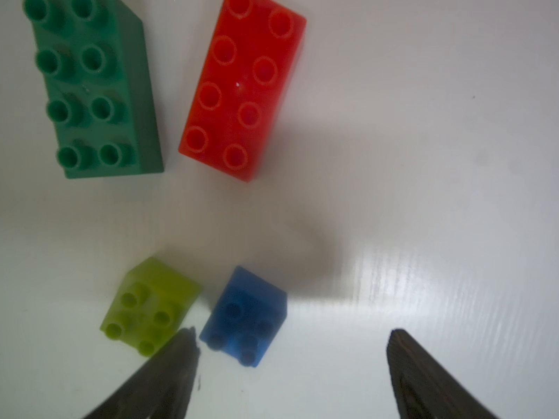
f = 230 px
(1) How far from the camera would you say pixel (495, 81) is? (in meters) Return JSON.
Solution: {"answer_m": 0.104}
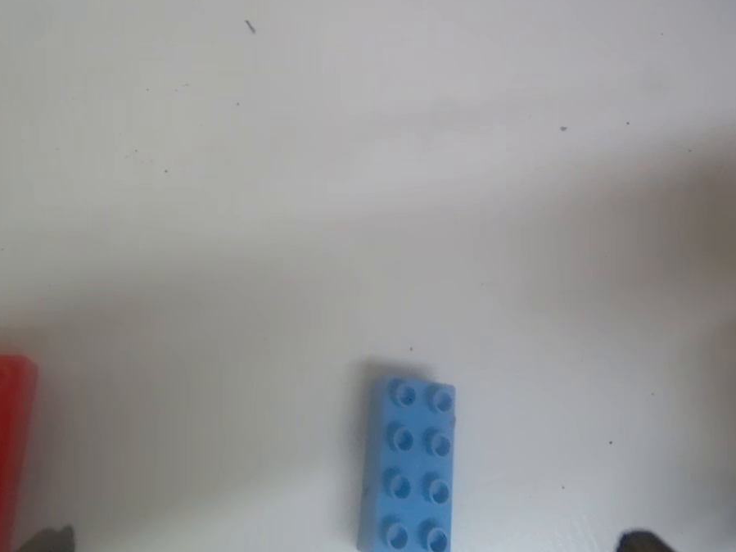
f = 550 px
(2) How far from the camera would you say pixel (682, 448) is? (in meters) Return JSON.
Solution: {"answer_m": 0.286}
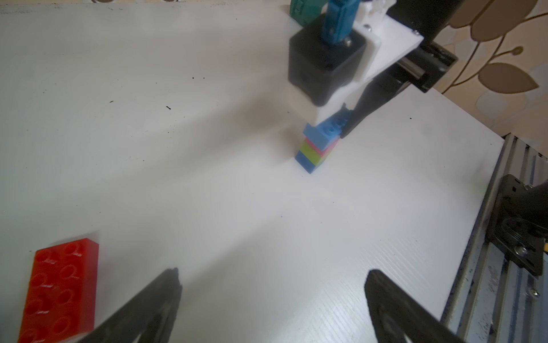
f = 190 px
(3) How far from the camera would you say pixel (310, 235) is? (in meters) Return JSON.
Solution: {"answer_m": 0.225}
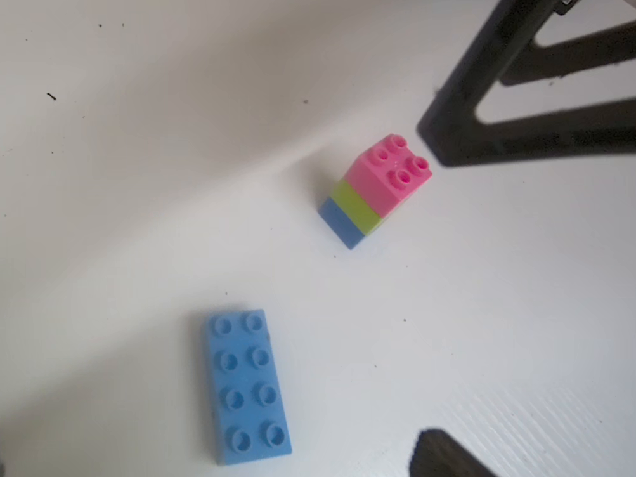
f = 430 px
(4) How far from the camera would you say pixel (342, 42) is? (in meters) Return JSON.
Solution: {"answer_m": 0.375}
